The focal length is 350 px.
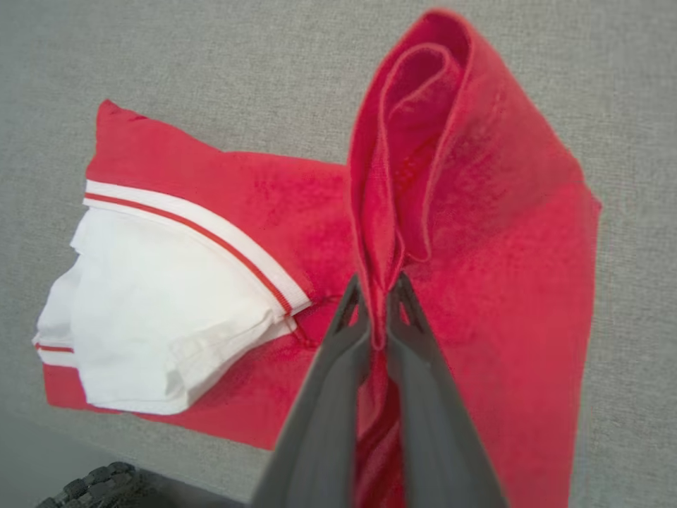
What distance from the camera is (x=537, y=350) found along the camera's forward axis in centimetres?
16.6

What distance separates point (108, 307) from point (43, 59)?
0.731ft

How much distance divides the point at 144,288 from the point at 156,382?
0.168ft

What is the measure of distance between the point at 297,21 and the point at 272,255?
0.525 ft

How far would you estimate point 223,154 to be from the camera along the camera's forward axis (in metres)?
0.207

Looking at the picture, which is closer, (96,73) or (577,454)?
(577,454)

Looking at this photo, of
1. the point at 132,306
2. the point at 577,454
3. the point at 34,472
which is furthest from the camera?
the point at 34,472

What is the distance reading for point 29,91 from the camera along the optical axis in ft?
0.899

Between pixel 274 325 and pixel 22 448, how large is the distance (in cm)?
22.9

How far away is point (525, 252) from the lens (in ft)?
0.544

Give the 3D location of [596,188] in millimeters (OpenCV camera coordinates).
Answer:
(136, -35, 172)

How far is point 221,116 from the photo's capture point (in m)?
0.226

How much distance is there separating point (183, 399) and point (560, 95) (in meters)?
0.261

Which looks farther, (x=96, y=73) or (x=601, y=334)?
(x=96, y=73)

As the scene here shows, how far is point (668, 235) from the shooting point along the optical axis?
162 mm

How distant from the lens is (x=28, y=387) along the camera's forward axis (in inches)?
9.85

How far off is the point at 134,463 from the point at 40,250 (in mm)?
157

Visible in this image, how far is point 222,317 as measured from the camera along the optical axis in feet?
0.603

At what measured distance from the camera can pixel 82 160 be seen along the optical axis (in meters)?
0.248

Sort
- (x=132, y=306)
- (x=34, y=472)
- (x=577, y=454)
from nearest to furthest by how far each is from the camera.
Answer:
(x=577, y=454) < (x=132, y=306) < (x=34, y=472)

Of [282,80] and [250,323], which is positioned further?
[282,80]

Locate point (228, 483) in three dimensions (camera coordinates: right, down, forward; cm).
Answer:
(-6.7, 13.9, 21.3)

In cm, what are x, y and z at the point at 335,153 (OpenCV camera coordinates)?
(-0.2, -5.9, 20.5)
